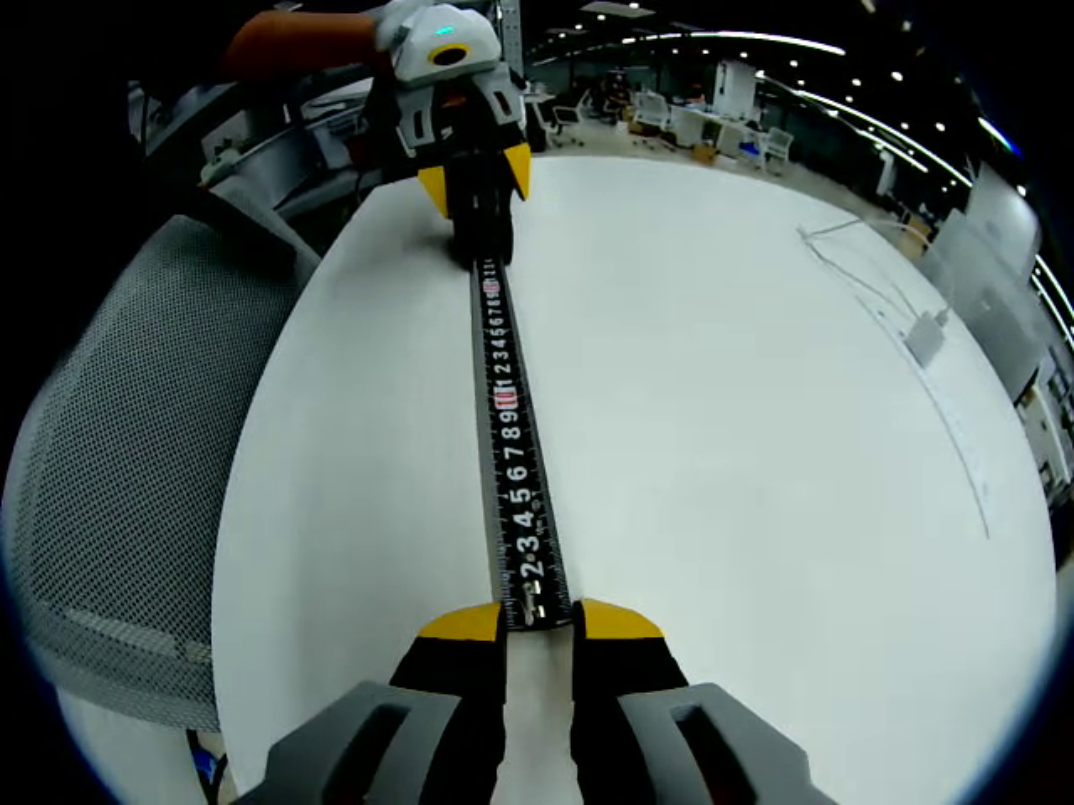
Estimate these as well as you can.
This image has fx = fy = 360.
Edge to edge, the tape measure located at (534, 596) spans 1.0 inches.
In this image, the depth of the tape measure located at (534, 596) is roughly 4.5 inches.
